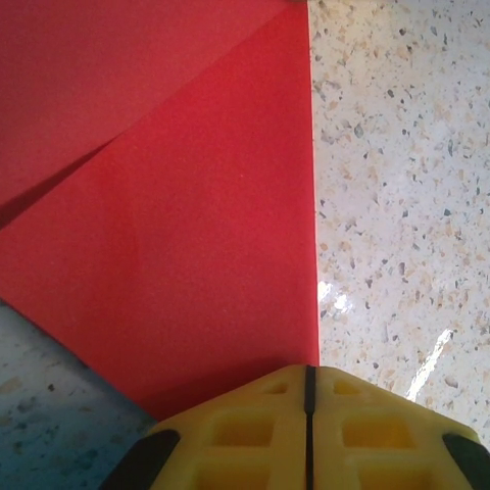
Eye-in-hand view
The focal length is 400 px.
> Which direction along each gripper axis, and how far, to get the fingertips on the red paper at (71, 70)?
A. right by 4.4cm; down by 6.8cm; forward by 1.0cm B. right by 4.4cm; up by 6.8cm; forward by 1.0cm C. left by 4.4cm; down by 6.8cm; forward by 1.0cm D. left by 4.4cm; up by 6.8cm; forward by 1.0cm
D
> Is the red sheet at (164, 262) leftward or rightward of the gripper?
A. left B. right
A
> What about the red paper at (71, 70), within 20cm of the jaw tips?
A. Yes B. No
A
